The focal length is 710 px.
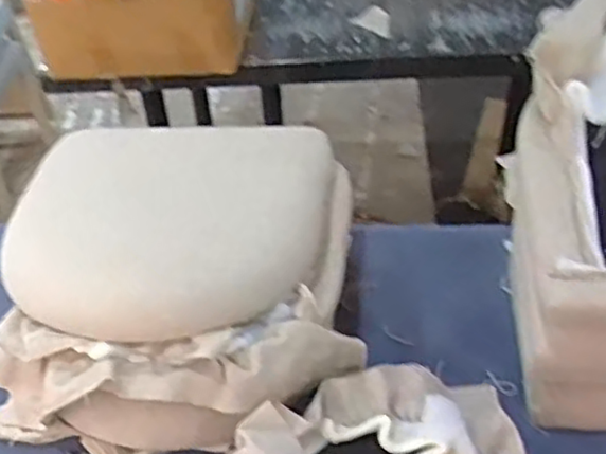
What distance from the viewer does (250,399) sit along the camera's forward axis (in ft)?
2.859

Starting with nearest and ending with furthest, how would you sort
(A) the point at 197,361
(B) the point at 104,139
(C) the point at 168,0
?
(A) the point at 197,361, (B) the point at 104,139, (C) the point at 168,0

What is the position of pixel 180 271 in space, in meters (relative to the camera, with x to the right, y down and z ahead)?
(-0.154, 0.056, 0.886)

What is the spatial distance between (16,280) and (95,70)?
0.991 m

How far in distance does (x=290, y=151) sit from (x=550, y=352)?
451 mm

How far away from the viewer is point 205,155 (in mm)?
1048

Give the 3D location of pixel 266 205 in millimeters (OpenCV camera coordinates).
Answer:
(-50, -27, 955)

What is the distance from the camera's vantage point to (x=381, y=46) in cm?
181.0

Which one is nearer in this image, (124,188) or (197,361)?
(197,361)

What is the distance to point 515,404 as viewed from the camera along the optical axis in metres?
0.935

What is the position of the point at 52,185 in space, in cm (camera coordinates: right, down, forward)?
(-36.0, -5.9, 101.7)

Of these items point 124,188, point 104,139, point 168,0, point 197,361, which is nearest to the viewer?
point 197,361

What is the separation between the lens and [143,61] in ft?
5.856

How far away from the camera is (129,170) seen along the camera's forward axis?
1.001 meters

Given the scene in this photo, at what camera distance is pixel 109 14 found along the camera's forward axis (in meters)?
1.715

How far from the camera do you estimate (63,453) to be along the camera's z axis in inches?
37.49

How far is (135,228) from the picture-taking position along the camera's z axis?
90.6cm

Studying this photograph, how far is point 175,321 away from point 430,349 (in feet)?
1.305

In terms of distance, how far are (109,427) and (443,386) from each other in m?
0.464

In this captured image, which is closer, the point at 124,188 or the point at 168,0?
the point at 124,188

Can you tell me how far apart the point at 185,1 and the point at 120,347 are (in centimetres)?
99.2

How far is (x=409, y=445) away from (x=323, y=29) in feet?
4.480
